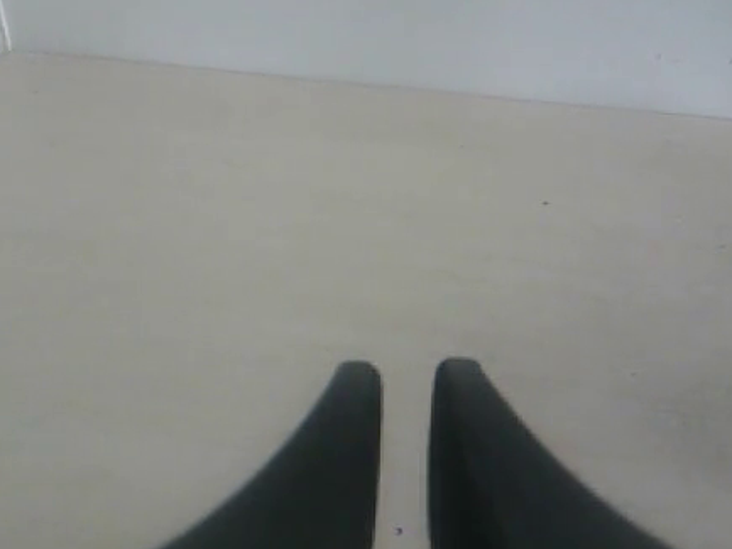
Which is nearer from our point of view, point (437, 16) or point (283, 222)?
point (283, 222)

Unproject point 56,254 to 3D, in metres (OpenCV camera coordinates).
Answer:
(-0.171, -0.012, 0.476)

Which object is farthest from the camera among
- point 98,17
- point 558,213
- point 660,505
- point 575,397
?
point 98,17

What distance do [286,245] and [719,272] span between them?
0.816 feet

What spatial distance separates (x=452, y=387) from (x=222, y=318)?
334mm

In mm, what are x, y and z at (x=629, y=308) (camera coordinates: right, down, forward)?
(141, 18, 440)

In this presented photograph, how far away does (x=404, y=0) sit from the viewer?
0.626m

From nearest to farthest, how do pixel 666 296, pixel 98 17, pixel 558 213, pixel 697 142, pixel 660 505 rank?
pixel 660 505 < pixel 666 296 < pixel 558 213 < pixel 697 142 < pixel 98 17

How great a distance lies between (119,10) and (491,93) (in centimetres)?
30.7

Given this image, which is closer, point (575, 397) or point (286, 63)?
point (575, 397)

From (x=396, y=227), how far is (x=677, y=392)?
0.628ft

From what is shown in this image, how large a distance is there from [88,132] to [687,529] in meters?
0.467

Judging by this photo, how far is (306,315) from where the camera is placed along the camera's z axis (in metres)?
0.433

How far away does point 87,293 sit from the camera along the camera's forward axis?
44.8 cm

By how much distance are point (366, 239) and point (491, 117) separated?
0.648ft

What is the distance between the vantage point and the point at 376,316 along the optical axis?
43.2cm

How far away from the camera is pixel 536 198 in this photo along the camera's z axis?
0.533 m

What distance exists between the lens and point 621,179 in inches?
21.78

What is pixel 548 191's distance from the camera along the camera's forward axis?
1.769 ft

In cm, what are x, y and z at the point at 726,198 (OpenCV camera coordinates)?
(23.7, -5.0, 53.6)

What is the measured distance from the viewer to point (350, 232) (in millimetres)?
497

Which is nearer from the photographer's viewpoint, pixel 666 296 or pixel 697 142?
pixel 666 296

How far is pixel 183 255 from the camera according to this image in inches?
18.74
